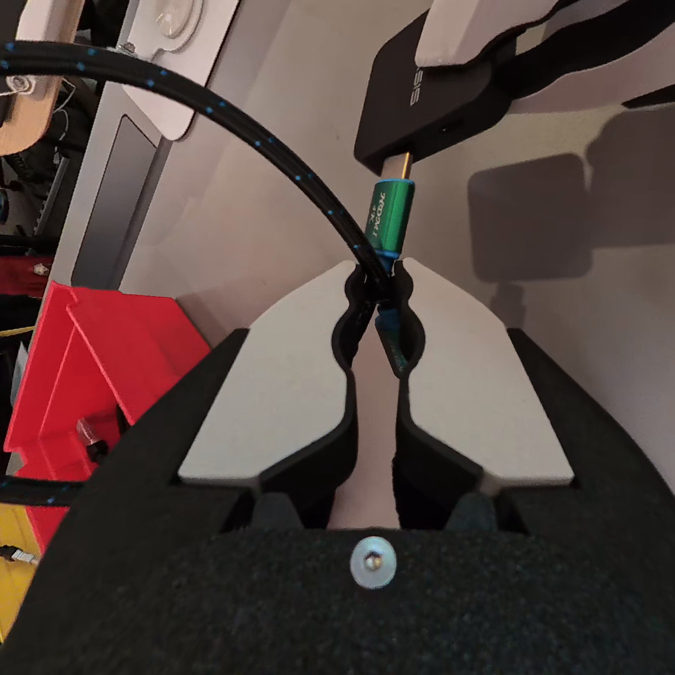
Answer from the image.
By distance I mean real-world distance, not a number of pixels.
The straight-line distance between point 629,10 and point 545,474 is 12.5 centimetres.
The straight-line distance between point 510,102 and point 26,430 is 52.1 centimetres.
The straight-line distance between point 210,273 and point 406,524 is 27.9 centimetres.
